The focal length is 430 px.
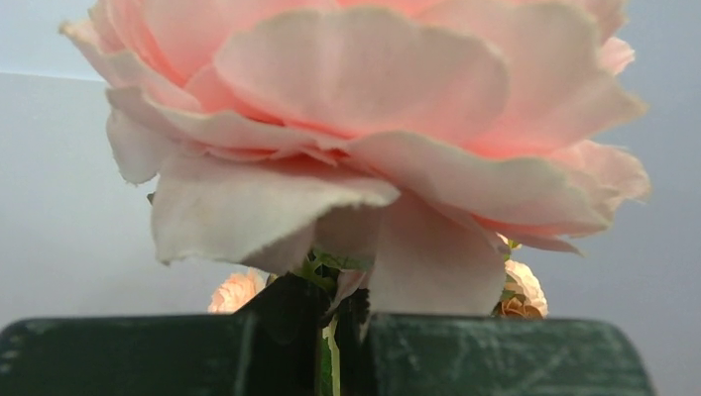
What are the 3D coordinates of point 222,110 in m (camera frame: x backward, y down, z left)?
(-0.065, -0.014, 0.020)

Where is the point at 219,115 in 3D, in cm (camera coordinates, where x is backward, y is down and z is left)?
(-6.4, -1.2, 2.0)

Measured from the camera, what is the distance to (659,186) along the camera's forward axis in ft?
1.937

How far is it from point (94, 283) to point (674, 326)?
729 mm

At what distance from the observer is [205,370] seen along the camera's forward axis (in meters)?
0.033

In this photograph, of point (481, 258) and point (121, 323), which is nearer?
point (121, 323)

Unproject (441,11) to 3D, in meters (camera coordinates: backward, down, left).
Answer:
(-0.062, -0.027, -0.013)

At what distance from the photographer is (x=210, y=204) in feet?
0.213

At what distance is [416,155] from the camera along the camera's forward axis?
6.4 centimetres

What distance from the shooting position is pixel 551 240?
3.06 inches

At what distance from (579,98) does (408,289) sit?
0.134 ft

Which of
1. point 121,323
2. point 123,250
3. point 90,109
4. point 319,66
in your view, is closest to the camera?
point 121,323

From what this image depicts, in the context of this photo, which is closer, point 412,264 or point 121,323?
point 121,323

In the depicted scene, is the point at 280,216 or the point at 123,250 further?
the point at 123,250

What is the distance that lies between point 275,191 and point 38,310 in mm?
450

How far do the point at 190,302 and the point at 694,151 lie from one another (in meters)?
0.670

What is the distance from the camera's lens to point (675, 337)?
1.948ft

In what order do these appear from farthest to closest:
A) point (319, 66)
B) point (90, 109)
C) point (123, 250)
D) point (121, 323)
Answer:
1. point (123, 250)
2. point (90, 109)
3. point (319, 66)
4. point (121, 323)

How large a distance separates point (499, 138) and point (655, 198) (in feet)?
2.157

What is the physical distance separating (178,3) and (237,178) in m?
0.028

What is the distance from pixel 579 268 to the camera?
667 mm

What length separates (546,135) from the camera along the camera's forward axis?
2.79 inches

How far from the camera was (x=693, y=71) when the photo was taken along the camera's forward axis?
560mm
